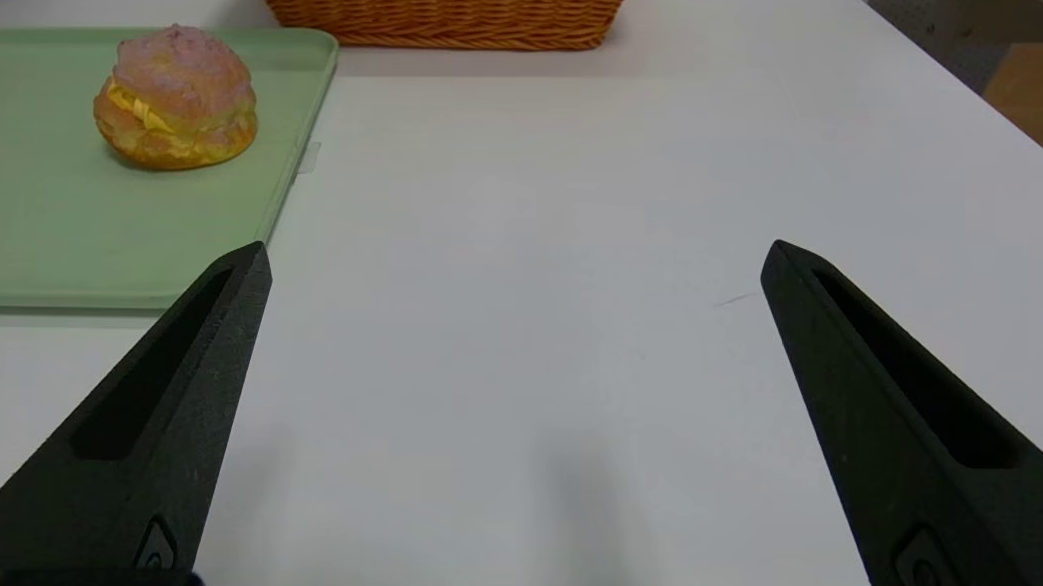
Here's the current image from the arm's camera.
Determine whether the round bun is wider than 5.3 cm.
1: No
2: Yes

2: Yes

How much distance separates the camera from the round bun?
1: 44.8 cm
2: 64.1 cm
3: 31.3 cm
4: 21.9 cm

3: 31.3 cm

